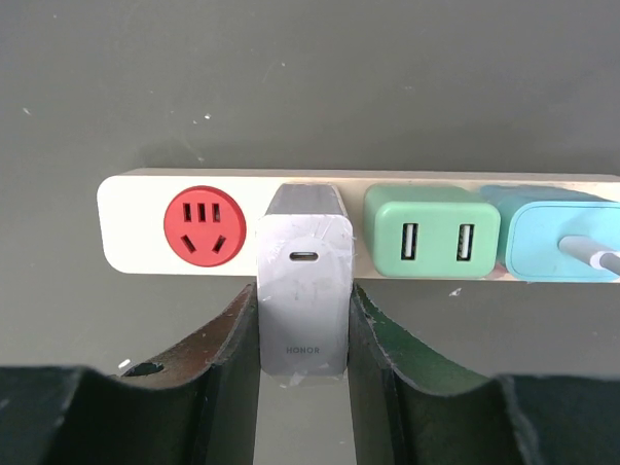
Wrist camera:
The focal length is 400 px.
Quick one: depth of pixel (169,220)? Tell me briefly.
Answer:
That's 174mm.
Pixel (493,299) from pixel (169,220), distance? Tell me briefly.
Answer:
Looks like 165mm.
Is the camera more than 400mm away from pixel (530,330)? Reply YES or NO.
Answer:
NO.
